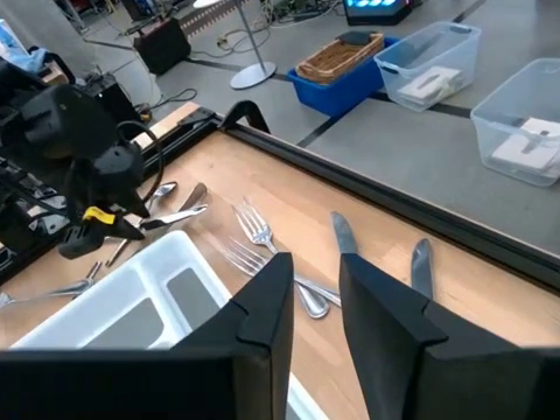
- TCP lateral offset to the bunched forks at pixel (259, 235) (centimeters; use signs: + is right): -3.6
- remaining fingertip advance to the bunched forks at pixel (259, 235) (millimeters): 325
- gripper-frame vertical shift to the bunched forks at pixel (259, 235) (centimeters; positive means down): 13.5
